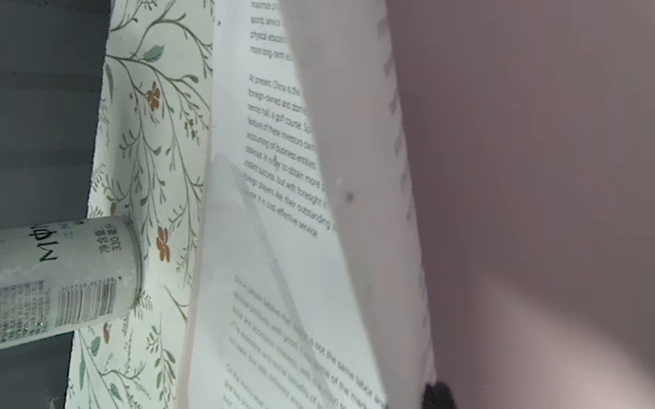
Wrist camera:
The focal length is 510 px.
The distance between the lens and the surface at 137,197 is 32.7 cm.
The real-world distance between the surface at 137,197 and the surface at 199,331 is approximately 9.5 cm.
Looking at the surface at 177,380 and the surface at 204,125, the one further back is the surface at 177,380.
